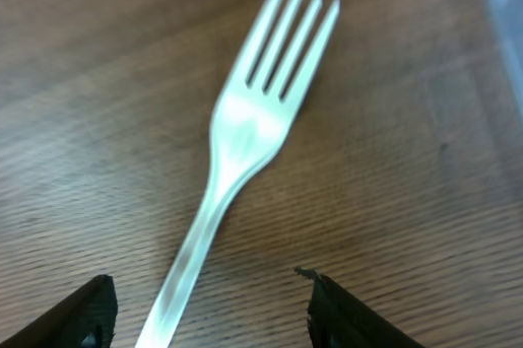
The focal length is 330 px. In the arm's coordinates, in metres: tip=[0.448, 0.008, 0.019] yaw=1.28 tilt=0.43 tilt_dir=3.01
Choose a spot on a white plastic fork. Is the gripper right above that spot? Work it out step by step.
White plastic fork: at (256, 108)
Going straight down, the gripper lands at: (217, 262)
Error right in the picture ≈ 0.013 m
Error up in the picture ≈ 0.057 m
Picture right, in the arm's axes = (cos(yaw), sin(yaw)) = (cos(1.28), sin(1.28)) = (0.287, 0.958)
Picture up, in the arm's axes = (-sin(yaw), cos(yaw)) = (-0.958, 0.287)
Move = error right × picture right + error up × picture up = 0.013 × (0.287, 0.958) + 0.057 × (-0.958, 0.287) = (-0.051, 0.029) m
Goal = tip + move = (0.448, 0.008) + (-0.051, 0.029) = (0.397, 0.037) m
Distance to move = √((-0.051)² + 0.029²) = 0.059 m
Lined up (within 0.02 m)? 0.059 ≥ 0.02, so no
